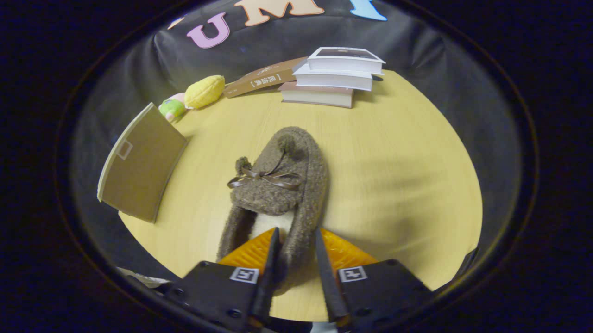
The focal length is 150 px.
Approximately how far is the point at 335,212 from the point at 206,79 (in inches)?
25.71

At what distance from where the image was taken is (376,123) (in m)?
0.236

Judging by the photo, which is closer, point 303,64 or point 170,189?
point 170,189

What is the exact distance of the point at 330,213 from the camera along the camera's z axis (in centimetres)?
18.5

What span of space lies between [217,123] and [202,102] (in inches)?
7.17

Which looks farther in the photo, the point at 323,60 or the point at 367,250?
the point at 323,60

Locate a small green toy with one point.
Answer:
(170, 109)

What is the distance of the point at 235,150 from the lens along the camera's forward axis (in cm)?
28.4

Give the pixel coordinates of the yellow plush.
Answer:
(204, 91)

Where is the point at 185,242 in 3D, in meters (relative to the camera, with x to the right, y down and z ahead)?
(-0.220, 0.152, 0.195)

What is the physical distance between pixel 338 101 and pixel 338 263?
307 mm

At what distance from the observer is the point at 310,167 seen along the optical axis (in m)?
0.168

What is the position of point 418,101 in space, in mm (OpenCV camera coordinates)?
(295, -203, 250)

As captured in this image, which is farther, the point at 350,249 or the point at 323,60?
the point at 323,60

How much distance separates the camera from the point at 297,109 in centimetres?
30.2

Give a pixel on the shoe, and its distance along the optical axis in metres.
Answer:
(278, 185), 0.148 metres

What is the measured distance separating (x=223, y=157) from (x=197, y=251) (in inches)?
8.59

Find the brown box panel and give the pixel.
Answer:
(141, 162)

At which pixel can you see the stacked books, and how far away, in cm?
(340, 76), 24.1 cm

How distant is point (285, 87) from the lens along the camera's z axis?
310mm

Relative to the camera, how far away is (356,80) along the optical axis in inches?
9.22

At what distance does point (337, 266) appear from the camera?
3.05 inches
